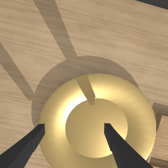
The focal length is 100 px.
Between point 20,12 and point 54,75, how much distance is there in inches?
4.00

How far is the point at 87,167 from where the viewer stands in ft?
0.555

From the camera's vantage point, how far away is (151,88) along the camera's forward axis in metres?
0.168

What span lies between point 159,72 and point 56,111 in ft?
0.557

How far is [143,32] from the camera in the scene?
0.520ft

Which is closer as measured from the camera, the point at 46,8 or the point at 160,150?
the point at 46,8

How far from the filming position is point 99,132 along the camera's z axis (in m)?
0.170

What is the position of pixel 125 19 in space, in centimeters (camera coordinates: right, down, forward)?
(6.2, -9.6, 15.6)

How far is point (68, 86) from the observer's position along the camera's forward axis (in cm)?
14.9

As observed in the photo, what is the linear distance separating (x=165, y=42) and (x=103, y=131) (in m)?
0.168

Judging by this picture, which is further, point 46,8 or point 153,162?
point 153,162

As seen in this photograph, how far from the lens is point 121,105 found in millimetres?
164

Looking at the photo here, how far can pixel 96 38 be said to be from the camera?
0.158 metres

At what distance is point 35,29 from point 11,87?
9.5 cm

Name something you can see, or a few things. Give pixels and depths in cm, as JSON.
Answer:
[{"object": "plate", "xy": [87, 117], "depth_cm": 16.6}]

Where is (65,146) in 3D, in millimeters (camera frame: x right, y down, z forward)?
(-29, 100, 168)

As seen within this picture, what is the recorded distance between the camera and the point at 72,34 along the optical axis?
15.6 cm
